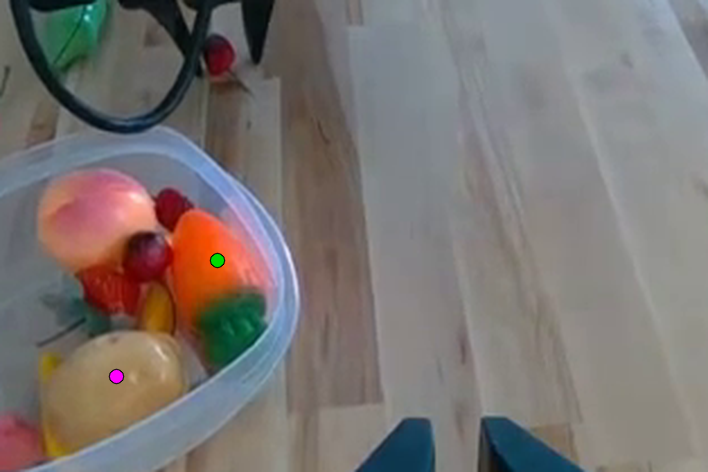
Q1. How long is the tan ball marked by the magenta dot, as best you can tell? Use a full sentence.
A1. The estimated length of the tan ball marked by the magenta dot is 5.8 cm.

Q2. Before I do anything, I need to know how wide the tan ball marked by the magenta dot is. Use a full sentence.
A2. A grasp on the tan ball marked by the magenta dot requires a jaw opening of about 3.8 cm.

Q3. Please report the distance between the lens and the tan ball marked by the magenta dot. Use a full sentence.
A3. The depth at the tan ball marked by the magenta dot is 28.7 cm.

